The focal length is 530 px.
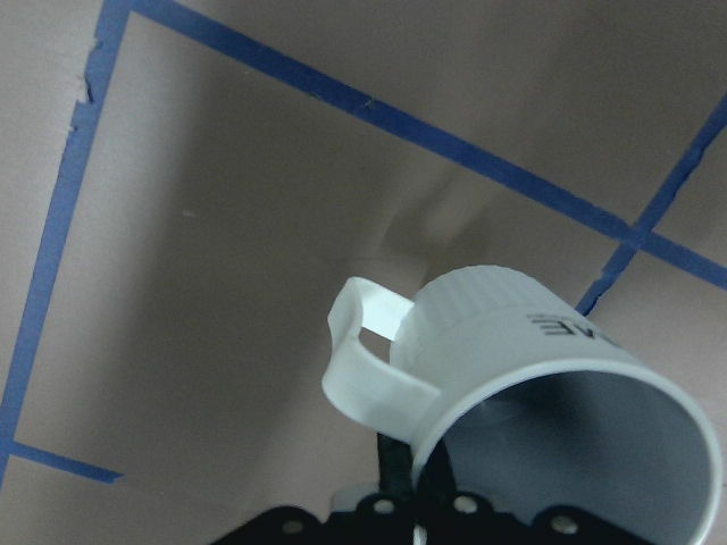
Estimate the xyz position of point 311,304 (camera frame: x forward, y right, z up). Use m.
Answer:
(0.253, -0.026, -0.015)

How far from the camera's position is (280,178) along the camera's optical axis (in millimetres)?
227

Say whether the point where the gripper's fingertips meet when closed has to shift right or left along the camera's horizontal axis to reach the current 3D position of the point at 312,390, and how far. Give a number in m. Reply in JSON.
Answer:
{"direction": "left", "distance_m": 0.040}

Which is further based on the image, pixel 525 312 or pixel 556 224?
pixel 556 224

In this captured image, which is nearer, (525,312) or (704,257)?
(525,312)

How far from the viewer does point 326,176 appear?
228mm

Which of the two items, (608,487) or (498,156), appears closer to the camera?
(608,487)

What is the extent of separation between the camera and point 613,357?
136 mm

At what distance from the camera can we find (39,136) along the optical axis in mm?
215

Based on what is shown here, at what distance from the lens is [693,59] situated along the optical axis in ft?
0.705

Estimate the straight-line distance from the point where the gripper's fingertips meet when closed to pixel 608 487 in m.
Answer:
0.070

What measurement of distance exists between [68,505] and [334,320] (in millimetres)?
216

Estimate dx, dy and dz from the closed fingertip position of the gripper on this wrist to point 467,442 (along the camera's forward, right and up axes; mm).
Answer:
(56, 29, -11)

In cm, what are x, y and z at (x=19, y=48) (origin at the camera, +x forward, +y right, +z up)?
(20.1, -13.3, 8.7)

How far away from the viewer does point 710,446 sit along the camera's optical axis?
144mm

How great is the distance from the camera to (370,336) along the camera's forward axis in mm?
248

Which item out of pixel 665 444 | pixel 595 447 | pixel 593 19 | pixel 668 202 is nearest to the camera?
pixel 665 444

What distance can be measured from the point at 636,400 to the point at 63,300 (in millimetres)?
242

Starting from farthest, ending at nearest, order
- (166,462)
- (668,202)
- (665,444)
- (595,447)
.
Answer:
(166,462)
(668,202)
(595,447)
(665,444)

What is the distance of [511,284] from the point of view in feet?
0.629

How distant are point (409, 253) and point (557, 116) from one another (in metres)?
0.086

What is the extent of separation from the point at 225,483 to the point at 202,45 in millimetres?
227

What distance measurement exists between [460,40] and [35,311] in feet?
0.740

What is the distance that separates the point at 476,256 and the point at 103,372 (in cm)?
19.2

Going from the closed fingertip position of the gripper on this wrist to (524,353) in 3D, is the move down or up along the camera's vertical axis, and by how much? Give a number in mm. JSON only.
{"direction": "up", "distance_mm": 37}

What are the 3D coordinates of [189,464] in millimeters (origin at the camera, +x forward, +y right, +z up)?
(290, -98, -105)

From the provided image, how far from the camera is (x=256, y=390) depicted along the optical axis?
0.272m
